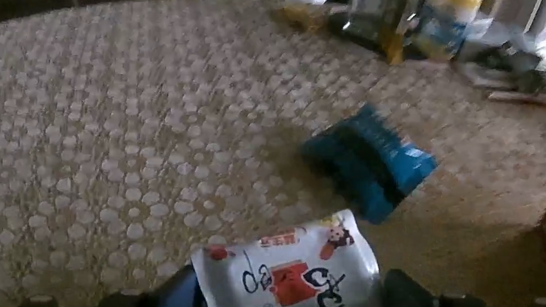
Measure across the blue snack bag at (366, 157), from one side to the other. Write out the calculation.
Actual size ≈ 6.3 cm
Edge pixels: (337, 189), (394, 130)
Size in pixels = √((394 − 337)² + (189 − 130)²) = 82 px
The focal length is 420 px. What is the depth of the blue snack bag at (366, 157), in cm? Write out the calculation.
Distance from the camera = focal length × actual size / size in pixels = 420 × 6.3 / 82 = 32.3 cm
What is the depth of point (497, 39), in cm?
53.6
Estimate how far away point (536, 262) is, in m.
0.29
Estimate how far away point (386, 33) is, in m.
0.48
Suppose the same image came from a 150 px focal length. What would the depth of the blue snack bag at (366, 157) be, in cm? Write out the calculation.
Distance from the camera = focal length × actual size / size in pixels = 150 × 6.3 / 82 = 11.5 cm
